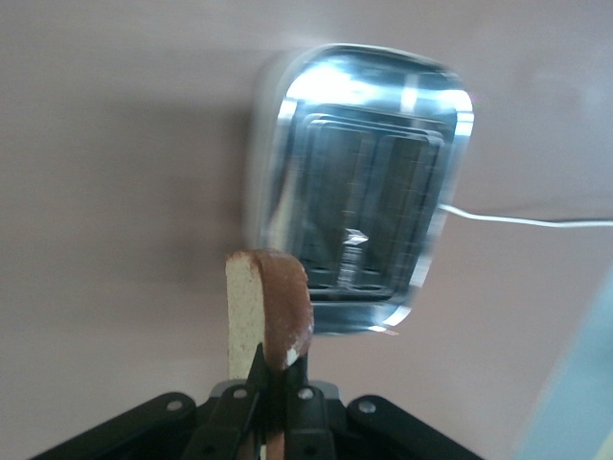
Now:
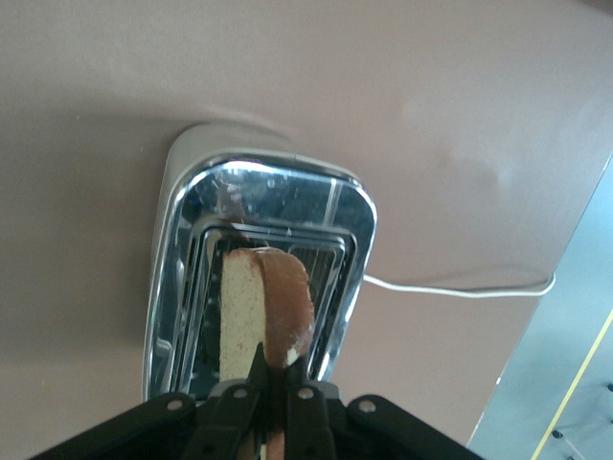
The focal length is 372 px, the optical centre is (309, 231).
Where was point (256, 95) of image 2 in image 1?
[334, 22]
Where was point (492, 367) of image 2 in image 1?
[577, 306]
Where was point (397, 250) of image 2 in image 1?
[475, 177]
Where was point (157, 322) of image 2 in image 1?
[270, 209]
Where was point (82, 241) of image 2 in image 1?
[188, 171]
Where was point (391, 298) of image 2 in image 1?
[468, 228]
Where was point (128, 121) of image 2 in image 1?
[223, 55]
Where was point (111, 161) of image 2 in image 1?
[209, 94]
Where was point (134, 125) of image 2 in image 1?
[227, 59]
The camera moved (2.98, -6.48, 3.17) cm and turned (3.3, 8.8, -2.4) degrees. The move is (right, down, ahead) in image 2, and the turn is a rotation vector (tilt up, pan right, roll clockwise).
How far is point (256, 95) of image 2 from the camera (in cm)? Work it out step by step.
Same point in image 1: (334, 22)
Lens distortion: small
Corrected for the turn = (334, 22) rotated by (-3.3, -8.8, 2.4) degrees = (285, 49)
Shift in y = 49 - 95 = -46 px
Pixels from centre = 49 - 231 = -182 px
Depth = (focal length · move down - pixels from centre · move ahead) / shift = (372 · (-6.48) - (-182) · 3.17) / (-46) = (-2410.56 - (-576.94)) / (-46) = -1833.62 / (-46) = 39.9 cm
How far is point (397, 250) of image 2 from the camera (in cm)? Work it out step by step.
Same point in image 1: (475, 177)
Lens distortion: small
Corrected for the turn = (475, 177) rotated by (-3.3, -8.8, 2.4) degrees = (411, 206)
Shift in y = 206 - 250 = -44 px
Pixels from centre = 206 - 231 = -25 px
Depth = (focal length · move down - pixels from centre · move ahead) / shift = (372 · (-6.48) - (-25) · 3.17) / (-44) = (-2410.56 - (-79.25)) / (-44) = -2331.31 / (-44) = 53.0 cm
